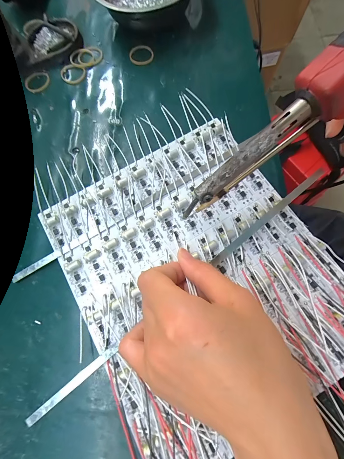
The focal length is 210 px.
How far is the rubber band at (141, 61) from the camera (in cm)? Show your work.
Edge pixels: (129, 55), (154, 55)
Actual size ≈ 3.0 cm
Size in the image = 154 - 129 = 25 px
Distance from the camera = focal length × actual size / size in the image = 210 × 3.0 / 25 = 25.2 cm
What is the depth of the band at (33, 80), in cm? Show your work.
Edge pixels: (24, 82), (50, 82)
Actual size ≈ 3.1 cm
Size in the image = 50 - 24 = 26 px
Distance from the camera = focal length × actual size / size in the image = 210 × 3.1 / 26 = 25.0 cm
